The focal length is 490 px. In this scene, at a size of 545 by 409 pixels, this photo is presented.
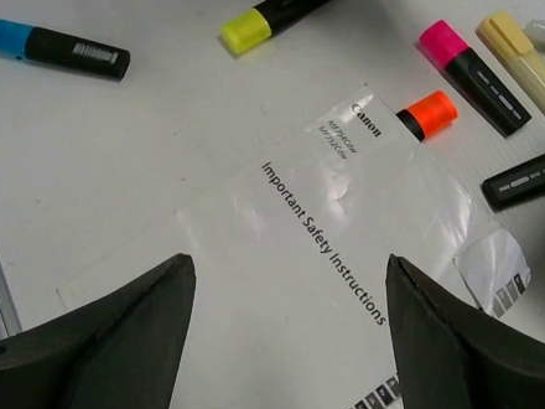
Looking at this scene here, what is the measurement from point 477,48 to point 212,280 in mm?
277

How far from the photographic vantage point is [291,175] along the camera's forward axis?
1.105 ft

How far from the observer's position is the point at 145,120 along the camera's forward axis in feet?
1.221

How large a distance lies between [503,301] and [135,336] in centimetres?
24.4

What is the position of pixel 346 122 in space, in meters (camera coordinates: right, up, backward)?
(0.053, 0.059, -0.344)

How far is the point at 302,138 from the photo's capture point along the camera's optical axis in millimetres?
344

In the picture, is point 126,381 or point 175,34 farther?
point 175,34

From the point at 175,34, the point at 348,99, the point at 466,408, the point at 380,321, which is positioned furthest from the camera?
the point at 175,34

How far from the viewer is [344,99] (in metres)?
0.349

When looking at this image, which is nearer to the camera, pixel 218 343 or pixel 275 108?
pixel 218 343

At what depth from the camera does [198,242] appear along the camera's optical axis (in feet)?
1.083

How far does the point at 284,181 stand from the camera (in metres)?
0.336

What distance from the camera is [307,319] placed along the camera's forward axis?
30.4cm

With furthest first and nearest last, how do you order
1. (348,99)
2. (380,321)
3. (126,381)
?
1. (348,99)
2. (380,321)
3. (126,381)

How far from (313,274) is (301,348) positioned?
0.047 m

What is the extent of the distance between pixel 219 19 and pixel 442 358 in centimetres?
36.6

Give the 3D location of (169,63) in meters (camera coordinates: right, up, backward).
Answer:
(-0.080, 0.110, -0.388)

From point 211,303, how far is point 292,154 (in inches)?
4.54

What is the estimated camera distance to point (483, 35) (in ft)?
1.253

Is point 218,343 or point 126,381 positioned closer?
point 126,381

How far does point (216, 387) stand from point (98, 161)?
18.2cm

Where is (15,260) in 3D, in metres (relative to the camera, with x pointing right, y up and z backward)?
(-0.174, -0.038, -0.341)

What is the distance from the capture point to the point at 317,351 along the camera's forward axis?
11.64 inches
